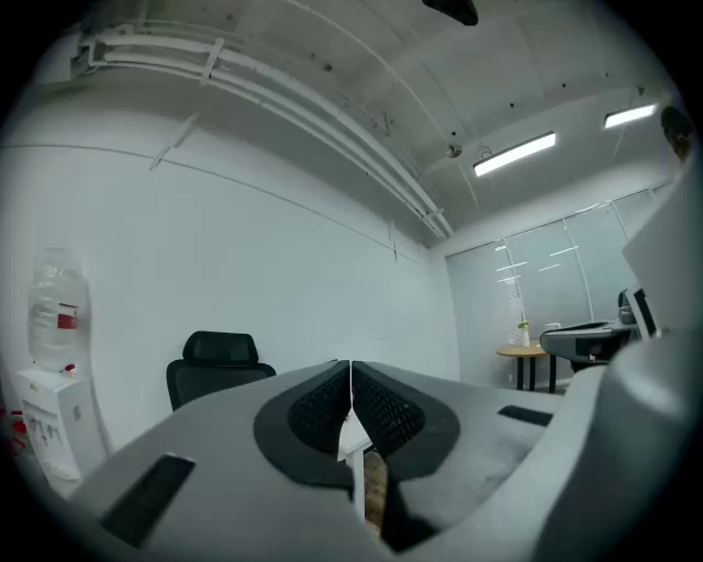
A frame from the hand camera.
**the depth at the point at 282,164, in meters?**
Close to 1.268 meters.

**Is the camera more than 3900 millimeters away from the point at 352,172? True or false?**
false

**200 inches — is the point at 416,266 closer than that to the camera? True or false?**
true

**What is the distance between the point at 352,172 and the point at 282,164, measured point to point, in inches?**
My estimate is 41.2 inches.

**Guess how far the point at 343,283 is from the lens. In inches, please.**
I'd estimate 55.7 inches.

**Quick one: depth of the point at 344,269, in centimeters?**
Roughly 146.6 centimeters from the viewpoint.

